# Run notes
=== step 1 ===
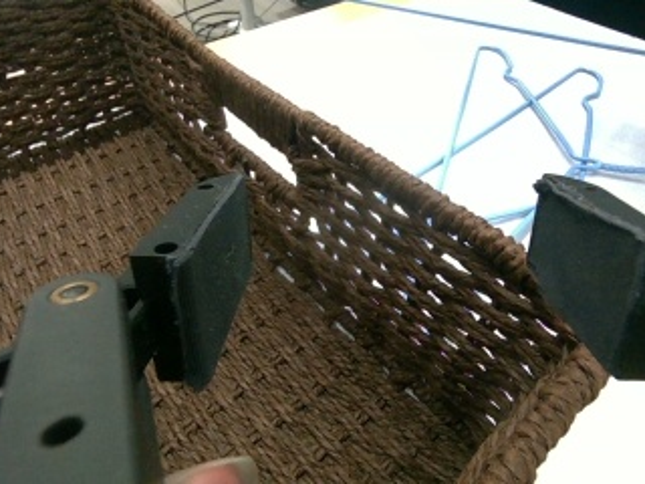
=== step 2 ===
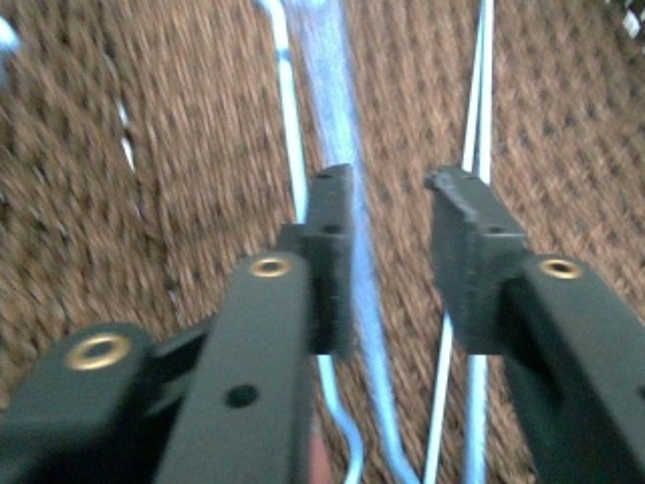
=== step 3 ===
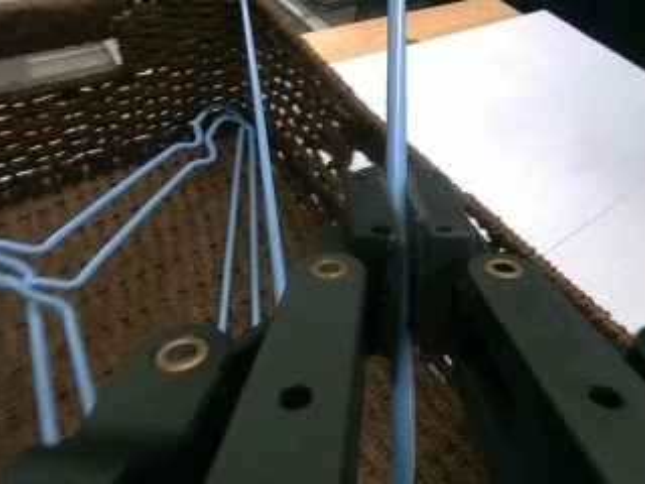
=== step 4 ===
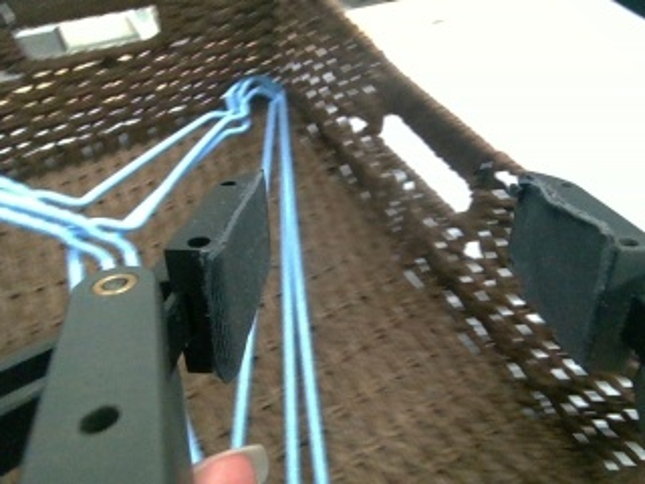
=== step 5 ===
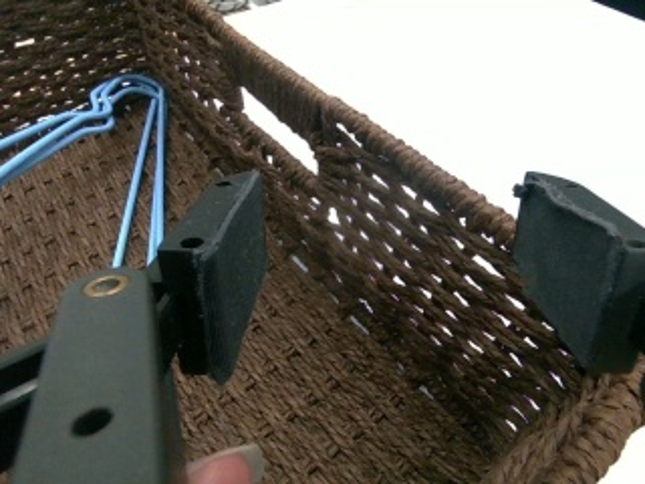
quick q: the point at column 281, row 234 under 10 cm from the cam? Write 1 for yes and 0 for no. 0
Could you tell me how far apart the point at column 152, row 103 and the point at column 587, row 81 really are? 40.0 cm
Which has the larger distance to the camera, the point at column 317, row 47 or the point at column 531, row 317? The point at column 317, row 47
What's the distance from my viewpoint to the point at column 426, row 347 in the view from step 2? 17.4 cm
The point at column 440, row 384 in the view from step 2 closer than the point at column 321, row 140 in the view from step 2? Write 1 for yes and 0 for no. 1
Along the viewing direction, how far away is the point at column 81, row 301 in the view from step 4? 7.5 cm
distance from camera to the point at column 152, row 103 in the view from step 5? 35.6 cm
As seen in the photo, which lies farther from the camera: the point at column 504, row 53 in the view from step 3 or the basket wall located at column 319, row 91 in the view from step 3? The point at column 504, row 53 in the view from step 3
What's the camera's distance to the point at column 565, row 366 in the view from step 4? 20.1 cm
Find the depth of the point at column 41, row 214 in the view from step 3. 31.2 cm
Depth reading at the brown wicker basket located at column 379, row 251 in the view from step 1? 18.6 cm
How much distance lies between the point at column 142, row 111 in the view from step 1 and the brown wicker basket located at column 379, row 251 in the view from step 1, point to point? 28.4 cm
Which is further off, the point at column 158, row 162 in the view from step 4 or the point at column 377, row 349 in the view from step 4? The point at column 158, row 162 in the view from step 4
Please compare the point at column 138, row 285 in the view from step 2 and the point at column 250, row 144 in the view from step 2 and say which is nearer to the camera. The point at column 138, row 285 in the view from step 2
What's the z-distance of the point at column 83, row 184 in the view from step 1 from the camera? 33.2 cm
